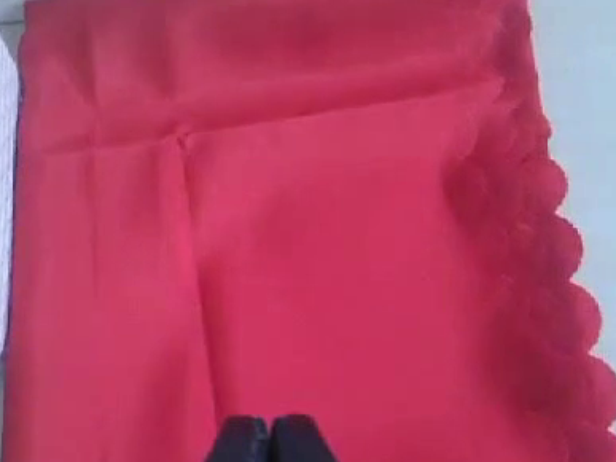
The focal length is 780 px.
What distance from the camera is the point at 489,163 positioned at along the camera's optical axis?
0.44m

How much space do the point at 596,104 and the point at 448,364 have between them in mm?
182

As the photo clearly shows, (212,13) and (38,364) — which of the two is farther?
(212,13)

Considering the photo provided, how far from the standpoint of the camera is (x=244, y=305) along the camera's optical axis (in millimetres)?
427

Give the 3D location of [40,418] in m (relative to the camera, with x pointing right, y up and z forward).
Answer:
(-0.138, -0.097, 0.397)

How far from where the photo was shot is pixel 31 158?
453mm

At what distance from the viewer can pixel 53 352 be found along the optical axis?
409mm

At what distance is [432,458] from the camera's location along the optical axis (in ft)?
1.27

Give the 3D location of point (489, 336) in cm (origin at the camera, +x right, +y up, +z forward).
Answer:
(9.3, -5.5, 41.0)

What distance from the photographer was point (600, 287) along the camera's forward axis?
1.406 ft

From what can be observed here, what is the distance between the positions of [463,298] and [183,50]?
22.0 centimetres

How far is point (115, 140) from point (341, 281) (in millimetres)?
159

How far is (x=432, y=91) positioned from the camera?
46.2 cm

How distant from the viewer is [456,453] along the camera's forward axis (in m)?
0.39

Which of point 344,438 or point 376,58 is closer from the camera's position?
point 344,438

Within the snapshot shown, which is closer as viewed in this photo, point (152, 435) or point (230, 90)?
point (152, 435)

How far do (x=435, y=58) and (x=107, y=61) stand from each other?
0.646 feet

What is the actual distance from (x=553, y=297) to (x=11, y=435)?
285mm

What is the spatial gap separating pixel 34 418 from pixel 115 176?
14.4 centimetres

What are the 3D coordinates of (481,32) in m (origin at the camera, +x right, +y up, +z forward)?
(0.100, 0.114, 0.466)

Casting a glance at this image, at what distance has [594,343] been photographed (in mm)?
390
